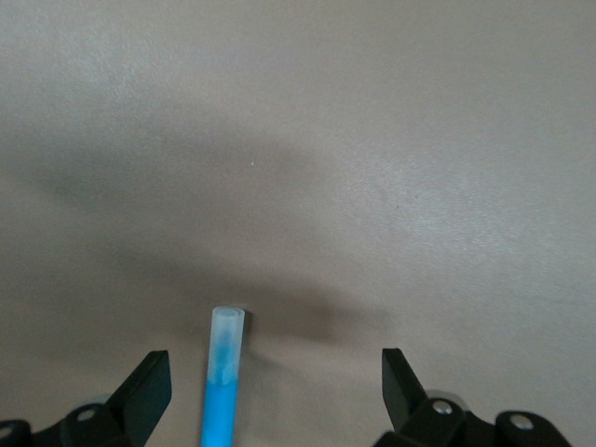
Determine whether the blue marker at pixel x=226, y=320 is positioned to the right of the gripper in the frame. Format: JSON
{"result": false}
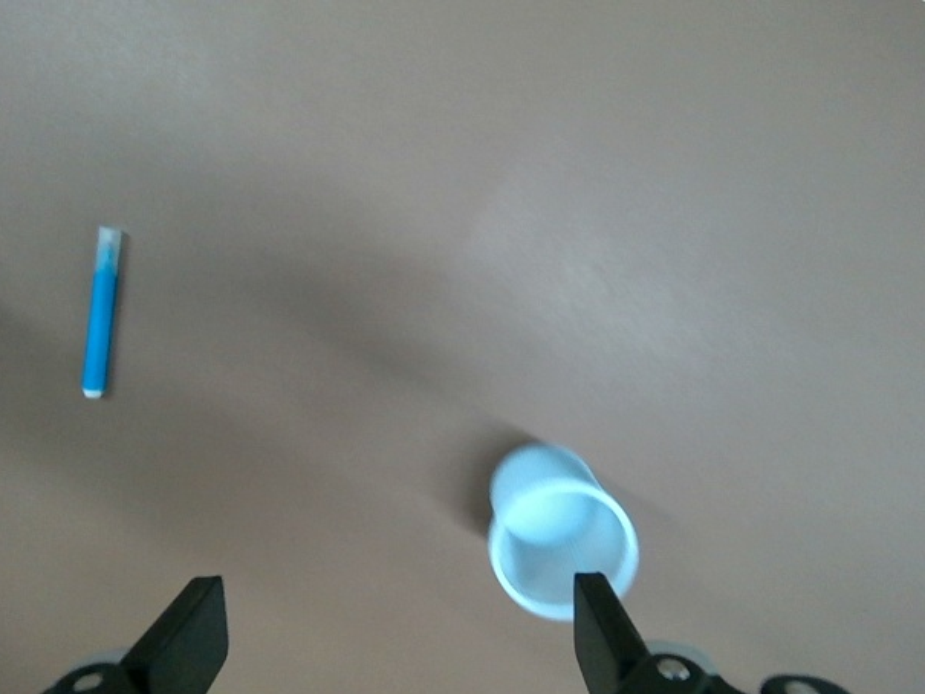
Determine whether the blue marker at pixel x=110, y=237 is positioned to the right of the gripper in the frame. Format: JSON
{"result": false}
